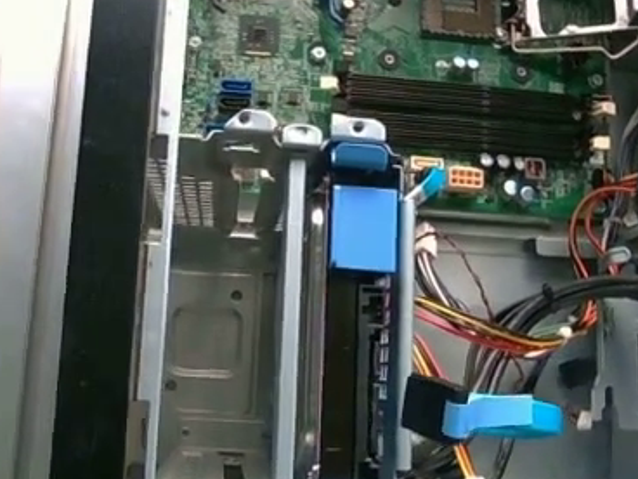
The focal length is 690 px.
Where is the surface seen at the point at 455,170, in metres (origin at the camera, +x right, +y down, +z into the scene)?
(0.071, -0.036, 0.364)

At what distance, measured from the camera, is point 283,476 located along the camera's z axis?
0.201m

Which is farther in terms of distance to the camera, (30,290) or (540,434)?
(30,290)

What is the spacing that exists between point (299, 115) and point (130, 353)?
0.699ft

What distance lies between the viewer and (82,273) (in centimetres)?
18.4

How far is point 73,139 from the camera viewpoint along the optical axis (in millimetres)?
367

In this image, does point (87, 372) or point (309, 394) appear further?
point (309, 394)

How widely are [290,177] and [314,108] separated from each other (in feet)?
0.526

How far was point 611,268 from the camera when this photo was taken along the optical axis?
354 mm

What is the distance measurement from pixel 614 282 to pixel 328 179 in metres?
0.162

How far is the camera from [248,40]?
0.372 meters

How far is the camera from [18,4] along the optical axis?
37.6 centimetres

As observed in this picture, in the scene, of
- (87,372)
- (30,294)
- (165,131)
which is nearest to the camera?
(87,372)

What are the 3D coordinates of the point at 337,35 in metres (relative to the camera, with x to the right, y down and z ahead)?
(0.010, -0.111, 0.380)

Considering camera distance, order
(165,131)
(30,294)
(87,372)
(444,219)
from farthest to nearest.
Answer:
1. (444,219)
2. (30,294)
3. (165,131)
4. (87,372)

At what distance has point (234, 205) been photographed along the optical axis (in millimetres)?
300

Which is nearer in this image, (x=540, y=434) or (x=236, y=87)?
(x=540, y=434)

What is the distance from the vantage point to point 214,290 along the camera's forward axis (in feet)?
1.178

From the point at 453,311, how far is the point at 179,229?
14.5 centimetres

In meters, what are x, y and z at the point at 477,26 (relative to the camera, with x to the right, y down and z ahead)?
(0.088, -0.118, 0.391)

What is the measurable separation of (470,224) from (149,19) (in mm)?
233

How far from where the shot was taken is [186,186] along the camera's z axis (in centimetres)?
27.2

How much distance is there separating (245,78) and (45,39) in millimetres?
113
